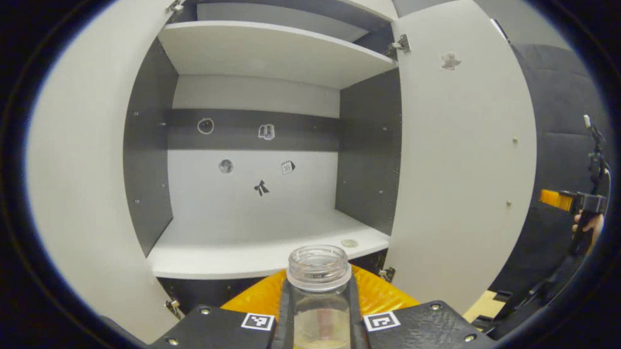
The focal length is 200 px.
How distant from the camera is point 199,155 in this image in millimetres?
460

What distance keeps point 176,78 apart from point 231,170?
0.341 m

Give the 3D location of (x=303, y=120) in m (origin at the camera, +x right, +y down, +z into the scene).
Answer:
(-0.021, -0.179, 0.558)

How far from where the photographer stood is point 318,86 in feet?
1.841

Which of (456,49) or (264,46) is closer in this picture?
(456,49)

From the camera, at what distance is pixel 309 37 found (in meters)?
0.290

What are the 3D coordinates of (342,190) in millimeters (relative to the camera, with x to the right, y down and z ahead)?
(100, 58, 604)

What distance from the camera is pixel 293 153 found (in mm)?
561

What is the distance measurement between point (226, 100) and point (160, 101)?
19.2 centimetres

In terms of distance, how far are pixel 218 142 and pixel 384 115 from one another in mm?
428

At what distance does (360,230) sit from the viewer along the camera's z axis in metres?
0.463

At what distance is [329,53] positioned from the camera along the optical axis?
358mm

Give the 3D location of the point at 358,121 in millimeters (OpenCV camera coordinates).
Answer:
(135, -170, 526)

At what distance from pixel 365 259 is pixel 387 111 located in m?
0.443

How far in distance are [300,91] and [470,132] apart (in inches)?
18.48

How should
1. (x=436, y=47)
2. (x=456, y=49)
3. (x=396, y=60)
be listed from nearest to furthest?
(x=456, y=49) < (x=436, y=47) < (x=396, y=60)

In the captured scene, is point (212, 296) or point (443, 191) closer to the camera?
point (443, 191)

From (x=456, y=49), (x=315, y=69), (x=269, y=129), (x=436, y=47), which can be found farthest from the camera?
(x=269, y=129)

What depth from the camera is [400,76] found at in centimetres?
36.3

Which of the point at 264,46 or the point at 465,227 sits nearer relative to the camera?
the point at 465,227

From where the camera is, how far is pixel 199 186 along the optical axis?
471 millimetres

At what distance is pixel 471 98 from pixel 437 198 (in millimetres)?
214

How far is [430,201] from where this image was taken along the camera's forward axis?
1.053ft
